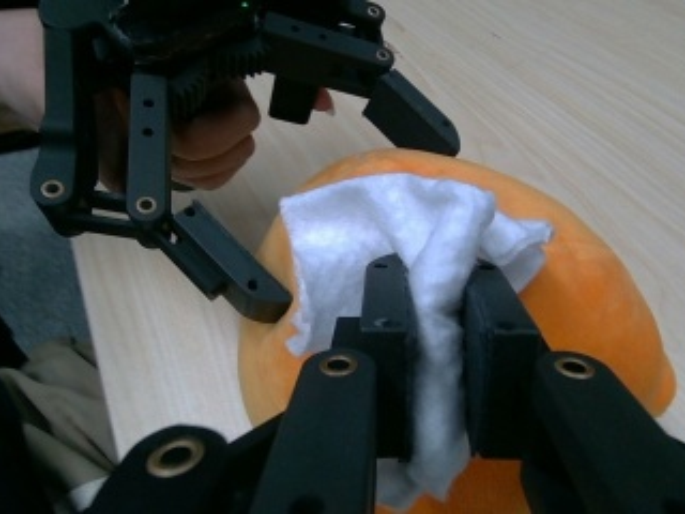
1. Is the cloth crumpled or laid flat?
Crumpled
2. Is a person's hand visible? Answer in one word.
Yes
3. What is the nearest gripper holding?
A white cloth
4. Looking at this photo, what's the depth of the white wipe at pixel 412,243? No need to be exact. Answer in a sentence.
Along the camera's viewing axis, the white wipe at pixel 412,243 is 0.10 m out.
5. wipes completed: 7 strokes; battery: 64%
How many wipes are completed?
7 strokes
